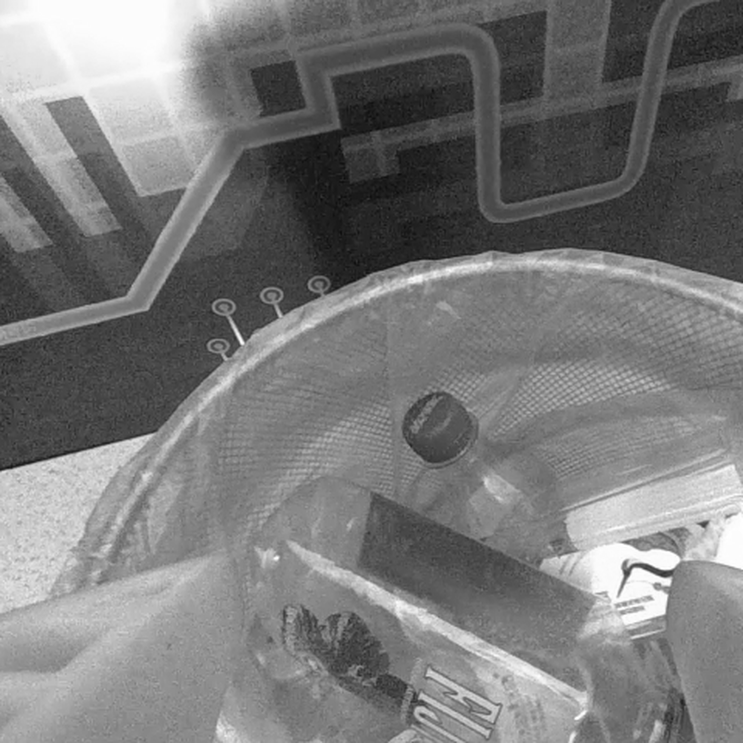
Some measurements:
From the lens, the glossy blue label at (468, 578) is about seven inches away.
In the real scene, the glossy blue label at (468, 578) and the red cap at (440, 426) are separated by three inches, point to point.
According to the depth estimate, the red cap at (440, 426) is ten inches from the camera.
